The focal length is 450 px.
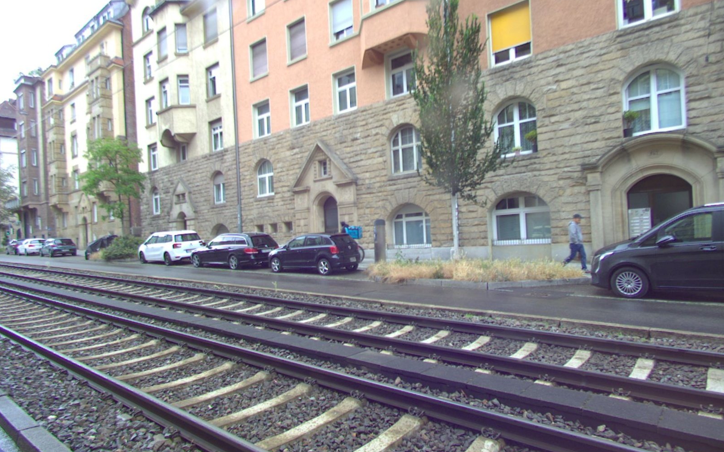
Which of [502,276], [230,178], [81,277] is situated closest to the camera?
[502,276]

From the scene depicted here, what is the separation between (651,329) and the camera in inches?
360

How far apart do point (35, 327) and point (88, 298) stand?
2.67 metres

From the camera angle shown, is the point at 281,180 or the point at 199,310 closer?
the point at 199,310

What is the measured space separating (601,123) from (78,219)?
45419 mm

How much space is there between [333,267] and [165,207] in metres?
21.2

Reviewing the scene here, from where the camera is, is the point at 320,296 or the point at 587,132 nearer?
the point at 320,296

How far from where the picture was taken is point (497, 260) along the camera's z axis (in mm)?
13710

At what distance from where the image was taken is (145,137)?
33.7 m

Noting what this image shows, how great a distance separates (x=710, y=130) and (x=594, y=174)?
9.70 feet

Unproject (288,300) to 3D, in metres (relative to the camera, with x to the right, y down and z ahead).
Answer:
(-1.68, 1.64, 10.18)

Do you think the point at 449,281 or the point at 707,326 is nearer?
the point at 707,326

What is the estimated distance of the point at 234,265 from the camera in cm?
1843

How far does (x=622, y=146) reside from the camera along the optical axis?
1343cm

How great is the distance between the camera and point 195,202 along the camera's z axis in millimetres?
29133

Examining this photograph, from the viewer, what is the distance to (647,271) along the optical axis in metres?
9.35

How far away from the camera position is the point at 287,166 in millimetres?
23381

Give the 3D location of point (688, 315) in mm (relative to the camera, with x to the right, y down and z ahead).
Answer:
(6298, 1683, 8812)

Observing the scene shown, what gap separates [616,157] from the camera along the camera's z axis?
1380 cm

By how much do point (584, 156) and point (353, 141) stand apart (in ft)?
31.8

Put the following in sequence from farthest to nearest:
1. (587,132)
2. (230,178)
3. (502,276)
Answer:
(230,178)
(587,132)
(502,276)

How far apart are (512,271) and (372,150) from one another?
9.76 metres

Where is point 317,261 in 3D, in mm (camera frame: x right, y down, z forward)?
(-1577, 1207, 15769)
